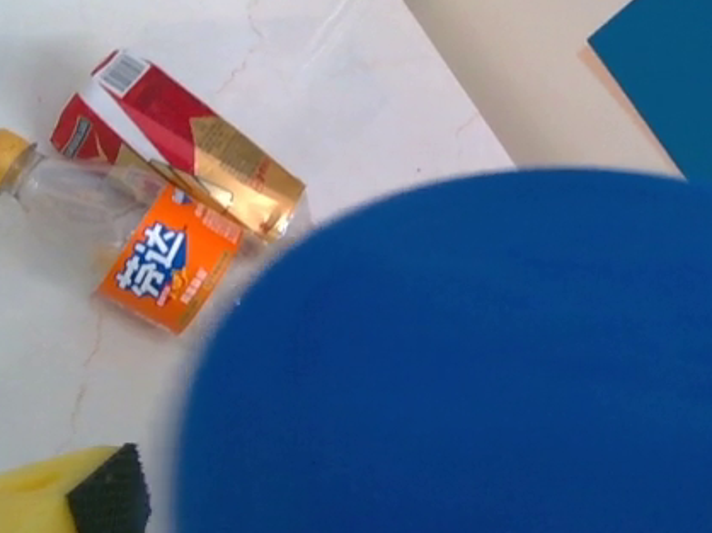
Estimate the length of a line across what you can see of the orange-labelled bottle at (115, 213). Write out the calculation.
True span ≈ 7.0 cm
Opposite edges: (82, 269), (144, 167)
Span in the image = √((144 − 82)² + (269 − 167)²) = 119 px
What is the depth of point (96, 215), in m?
0.344
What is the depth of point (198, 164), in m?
0.385
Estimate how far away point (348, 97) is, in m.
0.609
